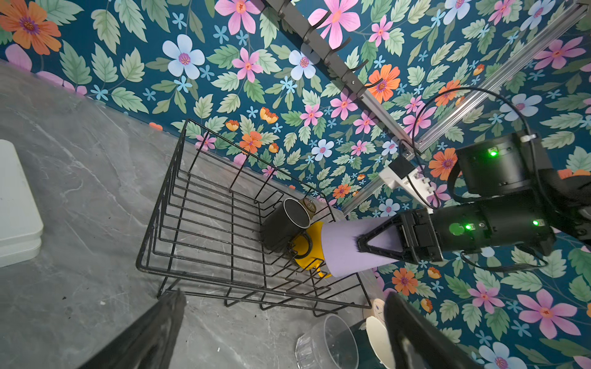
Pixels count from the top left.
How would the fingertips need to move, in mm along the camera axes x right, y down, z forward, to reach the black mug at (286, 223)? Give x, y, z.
(6, 23, 352)
